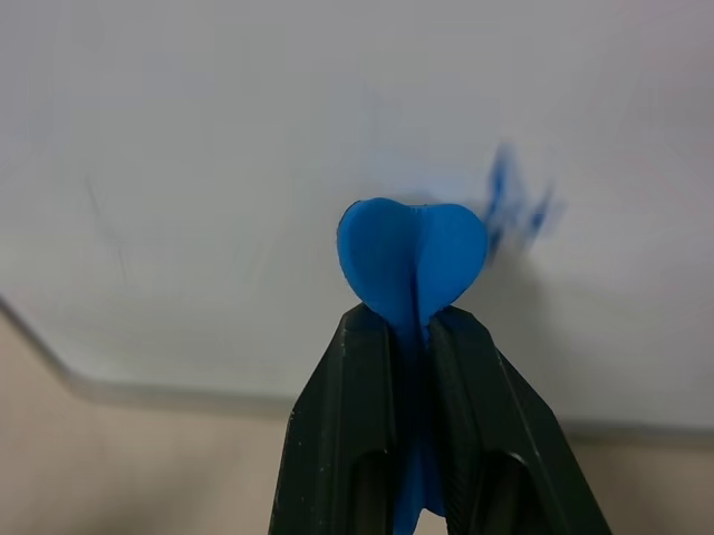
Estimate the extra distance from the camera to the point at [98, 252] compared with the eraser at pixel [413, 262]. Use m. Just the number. 0.036
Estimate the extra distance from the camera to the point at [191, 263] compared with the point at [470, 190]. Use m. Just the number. 0.023
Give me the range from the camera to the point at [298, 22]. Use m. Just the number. 0.084
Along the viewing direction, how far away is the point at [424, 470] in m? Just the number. 0.084
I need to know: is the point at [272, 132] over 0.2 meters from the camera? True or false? False
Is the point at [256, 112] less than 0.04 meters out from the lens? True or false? False
